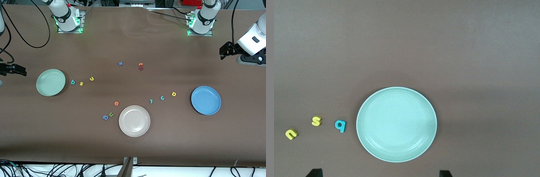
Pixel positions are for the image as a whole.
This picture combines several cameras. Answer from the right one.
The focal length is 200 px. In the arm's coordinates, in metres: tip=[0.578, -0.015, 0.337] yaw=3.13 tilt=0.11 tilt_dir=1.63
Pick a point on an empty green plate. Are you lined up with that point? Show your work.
Empty green plate: at (396, 124)
Going straight down, the gripper lands at: (388, 96)
Gap right in the picture ~ 0.017 m
Gap up in the picture ~ -0.073 m
Picture right, in the arm's axes = (cos(yaw), sin(yaw)) = (cos(3.13), sin(3.13)) = (-1.000, 0.012)
Picture up, in the arm's axes = (-sin(yaw), cos(yaw)) = (-0.012, -1.000)
Move = gap right * picture right + gap up * picture up = 0.017 * (-1.000, 0.012) + (-0.073) * (-0.012, -1.000) = (-0.016, 0.073) m
Goal = tip + move = (0.578, -0.015) + (-0.016, 0.073) = (0.562, 0.058) m
Distance to move = sqrt((-0.016)**2 + 0.073**2) = 0.075 m
Lined up (within 0.02 m)? 0.075 >= 0.02, so no
